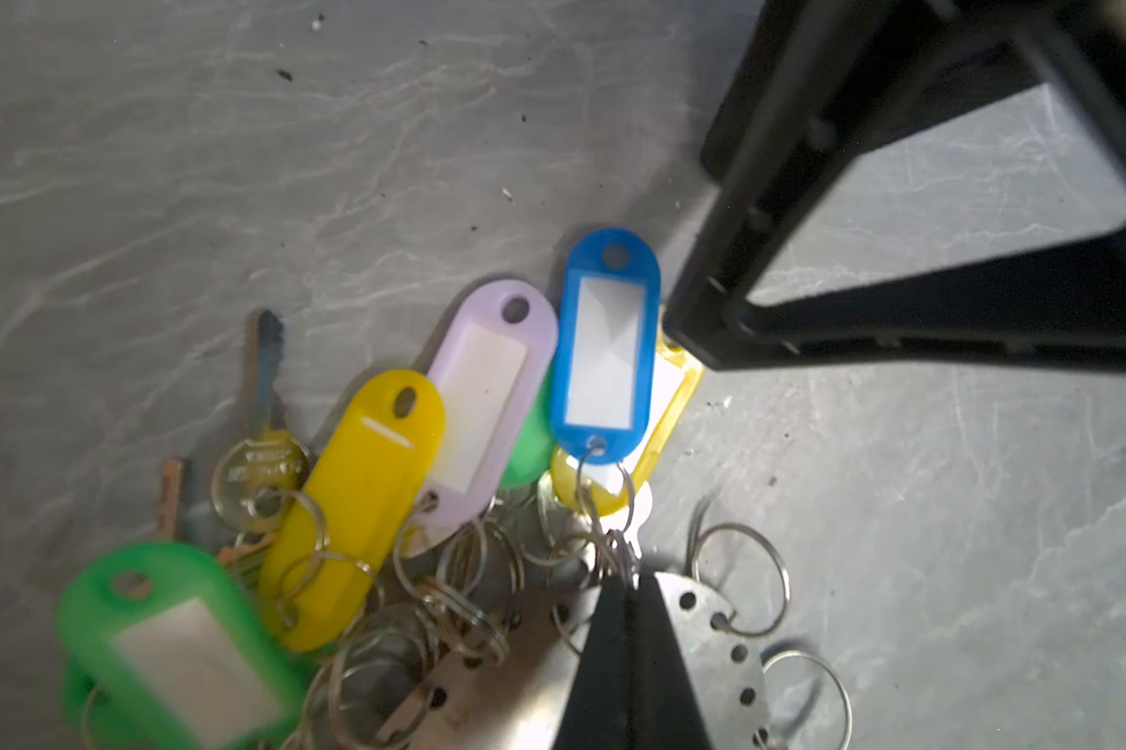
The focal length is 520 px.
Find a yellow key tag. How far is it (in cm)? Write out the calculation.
Position in the image: (377, 458)
Opposite edges: (304, 486), (398, 532)
Span in the image = sqrt((398 - 304)^2 + (532 - 486)^2) = 105 px
True span ≈ 2.0 cm
Distance from the camera = focal length * true span / span in the image = 520 * 2.0 / 105 = 9.9 cm
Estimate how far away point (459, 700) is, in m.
0.103
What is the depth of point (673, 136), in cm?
13.0
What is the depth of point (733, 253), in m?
0.071
